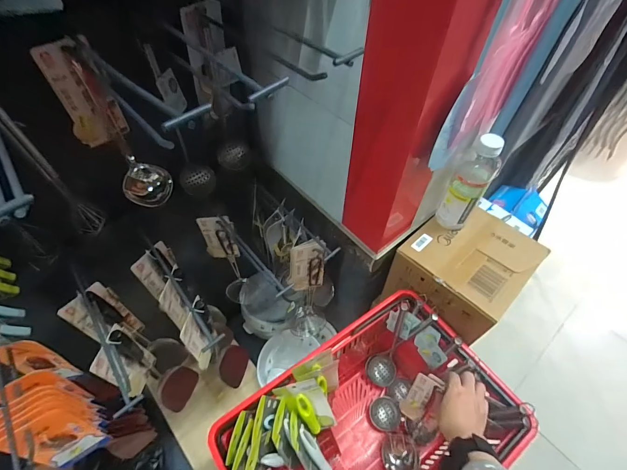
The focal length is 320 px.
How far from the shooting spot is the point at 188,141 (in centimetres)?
60.6

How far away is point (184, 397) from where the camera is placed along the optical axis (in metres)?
0.762

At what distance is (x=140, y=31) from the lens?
17.60 inches

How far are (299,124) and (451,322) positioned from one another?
0.488m

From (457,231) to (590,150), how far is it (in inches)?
26.96

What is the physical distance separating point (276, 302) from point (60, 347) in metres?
0.622

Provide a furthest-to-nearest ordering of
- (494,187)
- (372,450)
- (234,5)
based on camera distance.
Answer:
(494,187) > (372,450) > (234,5)

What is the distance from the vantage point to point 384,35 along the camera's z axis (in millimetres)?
369

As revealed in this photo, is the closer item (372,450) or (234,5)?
(234,5)

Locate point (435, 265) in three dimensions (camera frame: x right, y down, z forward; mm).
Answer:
(237, 59, 620)

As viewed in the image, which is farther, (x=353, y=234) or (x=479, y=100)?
(x=353, y=234)

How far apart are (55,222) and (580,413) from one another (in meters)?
1.732

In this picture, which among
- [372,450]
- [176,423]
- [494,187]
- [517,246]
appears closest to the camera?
[517,246]

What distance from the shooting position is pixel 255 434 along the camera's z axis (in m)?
0.512

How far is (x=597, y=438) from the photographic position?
116.3cm

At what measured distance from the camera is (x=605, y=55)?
0.709m

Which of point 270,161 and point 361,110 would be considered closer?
point 361,110

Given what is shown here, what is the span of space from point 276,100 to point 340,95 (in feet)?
0.608

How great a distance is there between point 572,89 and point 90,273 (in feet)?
3.855

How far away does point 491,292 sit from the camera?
58.4cm

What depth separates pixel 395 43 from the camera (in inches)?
14.17

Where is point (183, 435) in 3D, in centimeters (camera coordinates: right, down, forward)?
(-40.4, 62.0, 98.7)

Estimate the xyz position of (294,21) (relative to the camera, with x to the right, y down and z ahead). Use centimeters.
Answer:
(-2.8, -31.4, 46.9)
